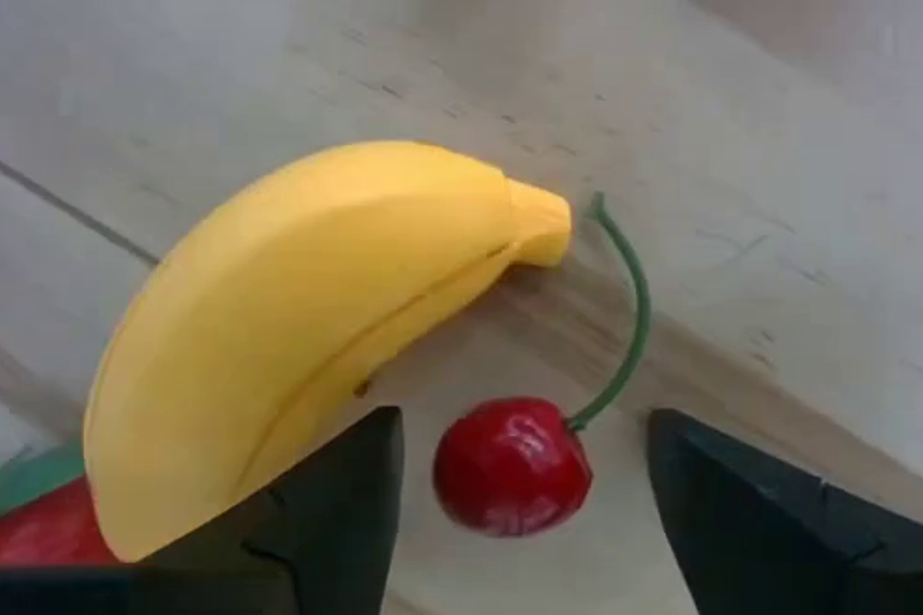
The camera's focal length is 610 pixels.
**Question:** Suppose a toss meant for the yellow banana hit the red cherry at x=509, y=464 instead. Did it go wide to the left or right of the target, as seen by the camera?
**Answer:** right

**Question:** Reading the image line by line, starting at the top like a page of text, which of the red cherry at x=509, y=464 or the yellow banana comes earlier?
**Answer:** the yellow banana

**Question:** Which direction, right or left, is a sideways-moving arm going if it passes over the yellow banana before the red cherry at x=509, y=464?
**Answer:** right

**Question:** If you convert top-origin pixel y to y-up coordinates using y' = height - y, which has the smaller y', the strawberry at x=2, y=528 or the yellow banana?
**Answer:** the strawberry

